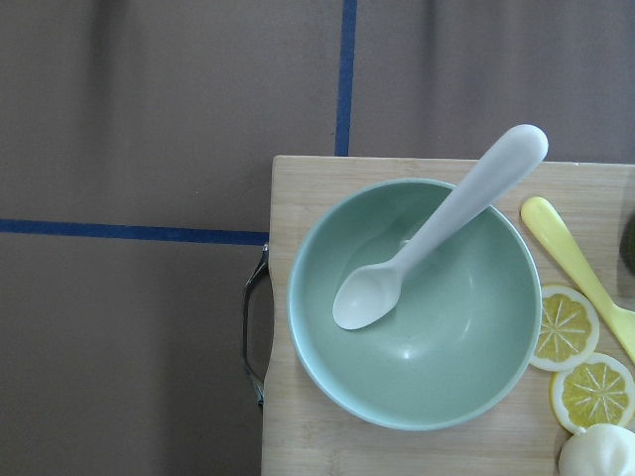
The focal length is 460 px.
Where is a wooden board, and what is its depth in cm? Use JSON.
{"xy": [312, 436], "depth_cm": 32.3}
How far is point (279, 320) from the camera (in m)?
0.324
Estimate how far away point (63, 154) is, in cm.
34.7
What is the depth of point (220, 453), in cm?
34.0
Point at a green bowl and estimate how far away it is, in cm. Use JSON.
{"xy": [429, 367], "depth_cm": 28.6}
